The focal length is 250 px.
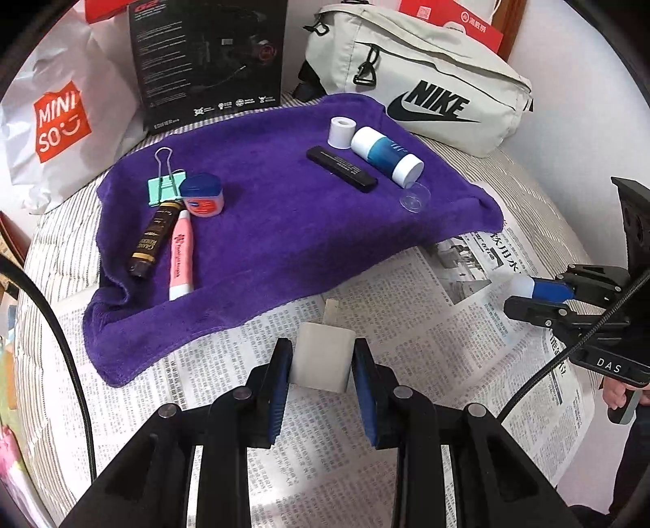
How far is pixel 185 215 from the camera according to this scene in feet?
0.593

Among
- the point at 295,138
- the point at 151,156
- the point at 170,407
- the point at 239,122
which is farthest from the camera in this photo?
the point at 295,138

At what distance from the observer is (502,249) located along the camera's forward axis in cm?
22.2

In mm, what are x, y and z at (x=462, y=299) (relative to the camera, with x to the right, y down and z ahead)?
(120, 15, 187)

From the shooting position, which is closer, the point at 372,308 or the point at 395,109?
the point at 372,308

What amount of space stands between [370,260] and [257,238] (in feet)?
0.287

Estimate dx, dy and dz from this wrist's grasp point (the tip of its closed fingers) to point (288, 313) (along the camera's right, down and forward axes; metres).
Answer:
(-0.022, -0.013, 0.037)

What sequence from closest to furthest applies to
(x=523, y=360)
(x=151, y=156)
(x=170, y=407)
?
1. (x=170, y=407)
2. (x=523, y=360)
3. (x=151, y=156)

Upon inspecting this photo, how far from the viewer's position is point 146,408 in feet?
0.399

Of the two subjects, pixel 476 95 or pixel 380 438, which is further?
pixel 476 95

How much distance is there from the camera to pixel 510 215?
0.810ft

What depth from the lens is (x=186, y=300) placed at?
126mm

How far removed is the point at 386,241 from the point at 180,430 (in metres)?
0.163

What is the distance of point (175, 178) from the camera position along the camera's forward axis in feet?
0.623

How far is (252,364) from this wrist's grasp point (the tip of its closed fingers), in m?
0.051

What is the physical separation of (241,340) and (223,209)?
115 mm

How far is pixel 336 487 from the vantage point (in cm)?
11.1

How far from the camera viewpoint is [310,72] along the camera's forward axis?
323 millimetres

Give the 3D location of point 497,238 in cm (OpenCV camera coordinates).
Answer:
(19.9, -4.9, 22.8)

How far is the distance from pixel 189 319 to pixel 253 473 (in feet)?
0.332

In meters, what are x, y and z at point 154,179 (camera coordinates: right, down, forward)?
(-0.158, -0.098, 0.184)

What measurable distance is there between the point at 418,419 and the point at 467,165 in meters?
0.380

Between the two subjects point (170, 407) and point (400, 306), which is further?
point (400, 306)

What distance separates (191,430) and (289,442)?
3.31 inches

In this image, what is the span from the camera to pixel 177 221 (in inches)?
6.93

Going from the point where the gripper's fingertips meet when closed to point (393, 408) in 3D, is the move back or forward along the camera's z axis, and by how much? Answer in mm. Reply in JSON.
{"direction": "back", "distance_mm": 59}

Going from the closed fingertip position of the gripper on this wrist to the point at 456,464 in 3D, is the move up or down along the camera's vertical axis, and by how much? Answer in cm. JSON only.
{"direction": "down", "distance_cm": 2.2}
